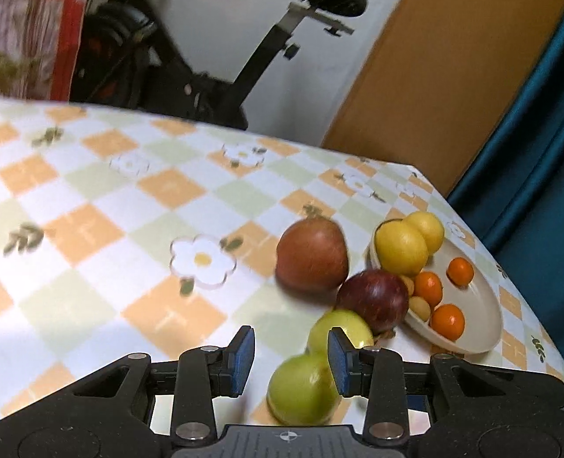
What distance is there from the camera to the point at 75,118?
351 millimetres

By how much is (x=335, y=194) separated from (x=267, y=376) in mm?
280

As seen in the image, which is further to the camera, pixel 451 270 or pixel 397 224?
pixel 451 270

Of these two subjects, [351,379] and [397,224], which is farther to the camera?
[397,224]

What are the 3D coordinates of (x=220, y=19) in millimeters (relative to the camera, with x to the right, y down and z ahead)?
(-237, -802, 1057)

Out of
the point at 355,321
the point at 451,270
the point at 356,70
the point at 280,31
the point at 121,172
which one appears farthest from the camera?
the point at 356,70

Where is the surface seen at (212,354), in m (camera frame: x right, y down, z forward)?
(-0.024, 0.042, 0.103)

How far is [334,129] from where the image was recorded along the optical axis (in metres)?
0.668

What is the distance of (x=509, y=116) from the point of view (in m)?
0.551

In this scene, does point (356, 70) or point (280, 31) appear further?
point (356, 70)

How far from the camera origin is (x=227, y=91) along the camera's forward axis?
968 millimetres

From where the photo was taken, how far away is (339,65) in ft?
3.632

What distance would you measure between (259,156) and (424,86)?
0.393 metres

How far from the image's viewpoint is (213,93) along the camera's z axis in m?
0.994

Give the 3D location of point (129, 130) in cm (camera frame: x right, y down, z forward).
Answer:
(-19.0, -12.6, 36.8)

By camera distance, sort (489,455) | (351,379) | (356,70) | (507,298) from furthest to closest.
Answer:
(356,70), (507,298), (351,379), (489,455)

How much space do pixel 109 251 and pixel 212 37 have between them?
1.165 meters

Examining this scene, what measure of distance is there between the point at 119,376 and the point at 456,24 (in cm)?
70.9

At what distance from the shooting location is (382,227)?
1.068 ft

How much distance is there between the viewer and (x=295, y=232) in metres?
0.254

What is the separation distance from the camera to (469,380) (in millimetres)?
73

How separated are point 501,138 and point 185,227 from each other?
66.3cm

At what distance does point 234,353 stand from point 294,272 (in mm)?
141
